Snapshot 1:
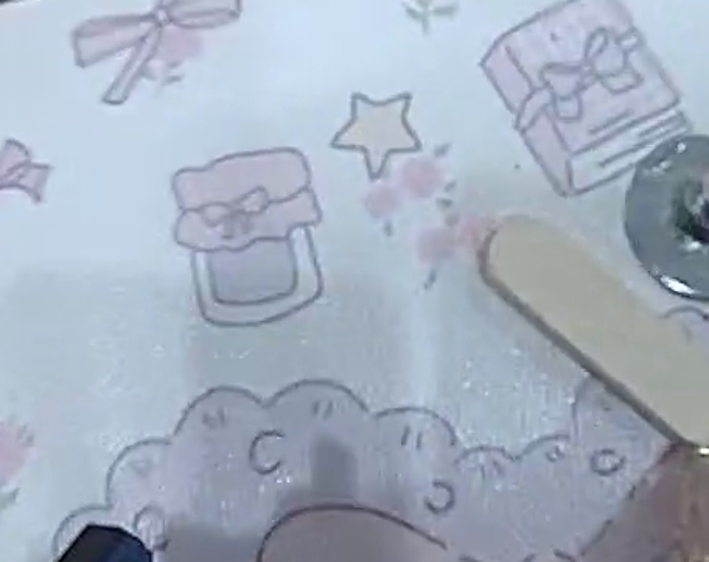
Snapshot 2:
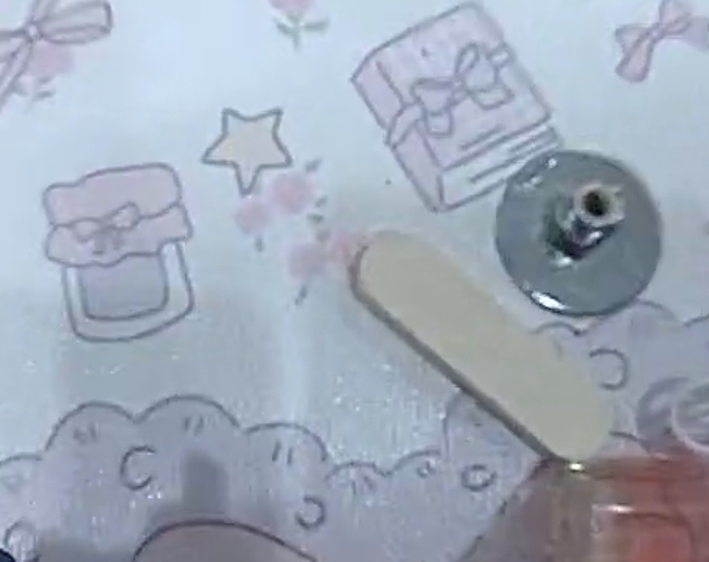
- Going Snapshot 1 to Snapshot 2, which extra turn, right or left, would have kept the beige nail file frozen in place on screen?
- left
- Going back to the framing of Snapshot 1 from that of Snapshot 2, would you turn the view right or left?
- left
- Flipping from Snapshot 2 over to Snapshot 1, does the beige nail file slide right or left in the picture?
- right
